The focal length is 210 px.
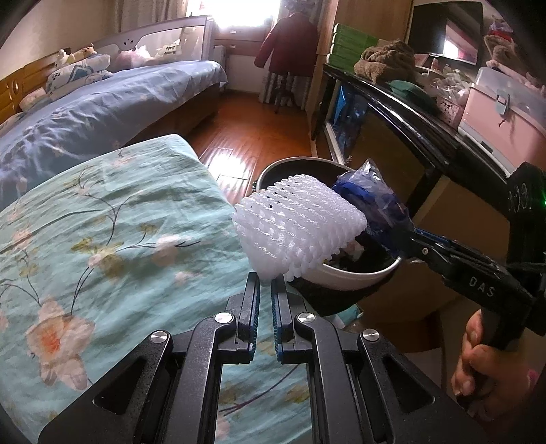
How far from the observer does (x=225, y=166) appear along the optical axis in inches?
46.84

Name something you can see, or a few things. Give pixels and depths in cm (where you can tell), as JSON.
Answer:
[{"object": "round trash bin", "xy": [355, 276], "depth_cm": 17.5}, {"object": "white foam fruit net", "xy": [299, 232]}, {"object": "floral teal bed cover", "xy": [102, 232], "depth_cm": 20.1}, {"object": "dark cabinet", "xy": [410, 113], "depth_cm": 28.1}]

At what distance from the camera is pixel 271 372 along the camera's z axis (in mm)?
138

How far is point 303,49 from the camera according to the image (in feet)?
4.709

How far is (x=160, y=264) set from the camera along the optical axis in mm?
189

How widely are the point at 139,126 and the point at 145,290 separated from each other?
0.811 m

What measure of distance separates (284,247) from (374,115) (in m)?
0.521

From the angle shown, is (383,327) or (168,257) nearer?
(168,257)

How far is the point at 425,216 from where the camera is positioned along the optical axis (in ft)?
0.902

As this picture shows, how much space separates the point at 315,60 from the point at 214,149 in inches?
53.24

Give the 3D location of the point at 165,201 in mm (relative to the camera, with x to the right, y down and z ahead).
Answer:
(-125, -30, 248)

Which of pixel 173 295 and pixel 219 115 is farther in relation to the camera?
pixel 219 115

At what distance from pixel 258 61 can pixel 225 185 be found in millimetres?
1442

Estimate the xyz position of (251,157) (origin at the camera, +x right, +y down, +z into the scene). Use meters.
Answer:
(-0.072, -0.427, 1.294)

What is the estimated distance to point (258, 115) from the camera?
1.837 metres

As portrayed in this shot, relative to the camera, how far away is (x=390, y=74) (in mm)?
591

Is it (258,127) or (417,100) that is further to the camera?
(258,127)

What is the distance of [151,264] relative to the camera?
188 millimetres
